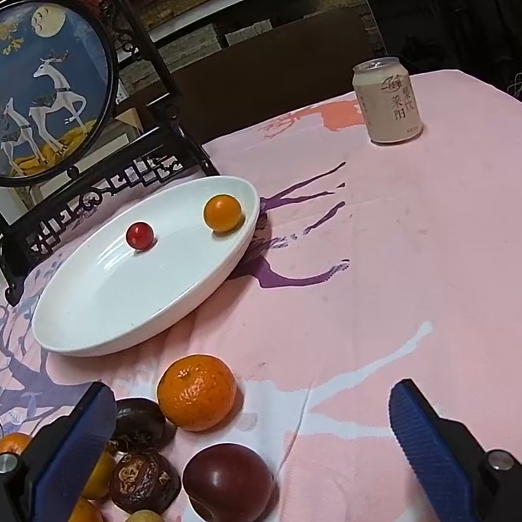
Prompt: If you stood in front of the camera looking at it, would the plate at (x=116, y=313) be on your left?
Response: no

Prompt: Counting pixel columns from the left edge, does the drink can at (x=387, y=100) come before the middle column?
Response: no

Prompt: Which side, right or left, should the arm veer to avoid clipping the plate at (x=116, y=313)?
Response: right

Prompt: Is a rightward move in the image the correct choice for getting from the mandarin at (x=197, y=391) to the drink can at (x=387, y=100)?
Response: yes

